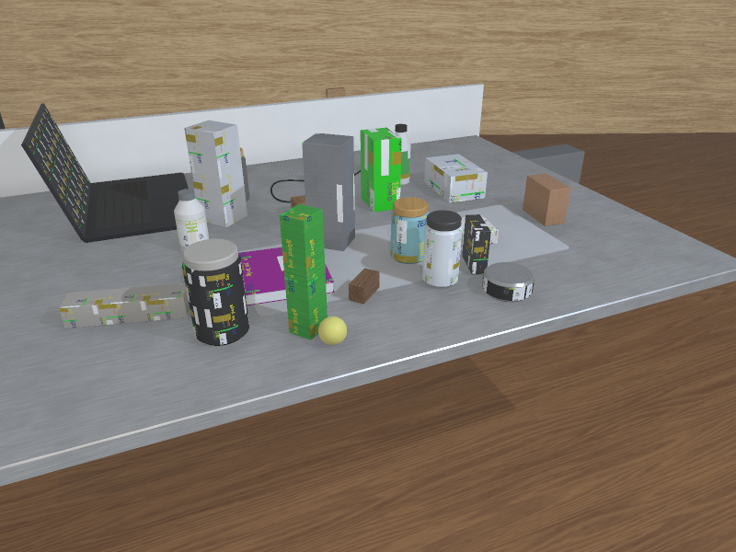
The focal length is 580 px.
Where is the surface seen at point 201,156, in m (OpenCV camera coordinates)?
(-0.338, -0.242, 1.180)

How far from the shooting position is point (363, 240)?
1.176 metres

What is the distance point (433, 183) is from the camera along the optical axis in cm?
141.8

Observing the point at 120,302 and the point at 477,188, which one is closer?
the point at 120,302

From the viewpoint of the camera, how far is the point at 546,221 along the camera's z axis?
4.041ft

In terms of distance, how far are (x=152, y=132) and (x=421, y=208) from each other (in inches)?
31.63

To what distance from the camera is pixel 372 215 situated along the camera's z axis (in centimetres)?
129.0

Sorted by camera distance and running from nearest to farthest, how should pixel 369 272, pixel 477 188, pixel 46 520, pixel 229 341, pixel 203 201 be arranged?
pixel 229 341 < pixel 369 272 < pixel 203 201 < pixel 477 188 < pixel 46 520

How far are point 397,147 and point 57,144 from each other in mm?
750

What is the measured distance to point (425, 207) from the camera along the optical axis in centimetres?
104.4

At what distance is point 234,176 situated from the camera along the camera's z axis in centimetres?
121.8

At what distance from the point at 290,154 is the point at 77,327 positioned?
867mm

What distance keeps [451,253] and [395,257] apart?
0.145m

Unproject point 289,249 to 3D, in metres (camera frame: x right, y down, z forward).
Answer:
(-0.111, -0.037, 0.819)

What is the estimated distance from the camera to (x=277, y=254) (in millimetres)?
1079

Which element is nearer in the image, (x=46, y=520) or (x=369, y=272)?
(x=369, y=272)

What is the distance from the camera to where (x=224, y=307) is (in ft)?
2.737

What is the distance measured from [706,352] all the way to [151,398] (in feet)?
6.380

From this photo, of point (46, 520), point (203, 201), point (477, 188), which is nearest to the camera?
point (203, 201)

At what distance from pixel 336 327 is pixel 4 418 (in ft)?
1.449

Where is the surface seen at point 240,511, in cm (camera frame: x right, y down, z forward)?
(-32.2, 59.6, 146.5)

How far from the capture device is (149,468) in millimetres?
1588

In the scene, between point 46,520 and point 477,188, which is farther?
point 46,520
